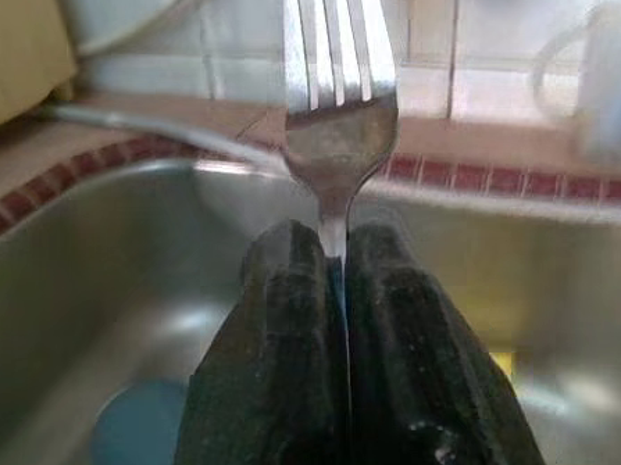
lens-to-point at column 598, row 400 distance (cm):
33.5
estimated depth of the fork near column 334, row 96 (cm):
12.1
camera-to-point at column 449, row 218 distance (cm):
32.4
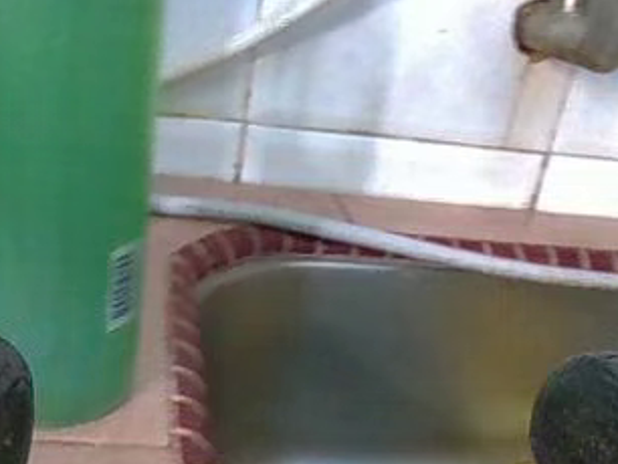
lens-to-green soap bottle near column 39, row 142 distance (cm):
20.5
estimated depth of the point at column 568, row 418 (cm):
9.8
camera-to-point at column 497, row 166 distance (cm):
52.6
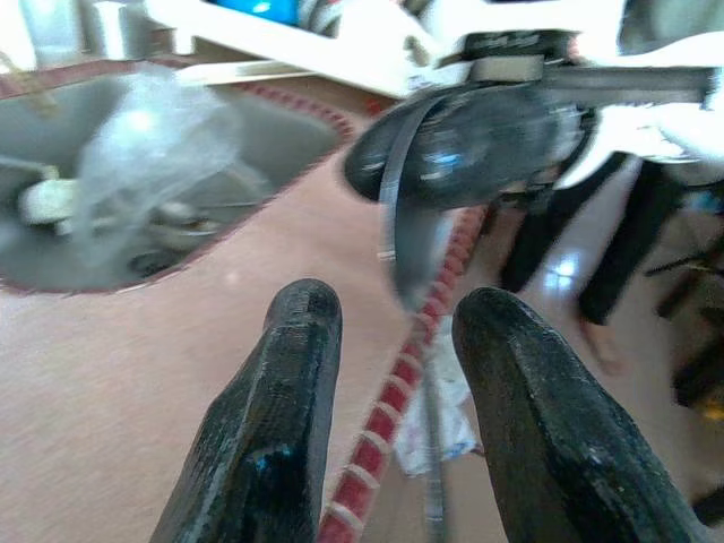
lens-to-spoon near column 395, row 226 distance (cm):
10.2
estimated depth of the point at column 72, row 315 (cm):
24.8
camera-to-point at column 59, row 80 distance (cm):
51.7
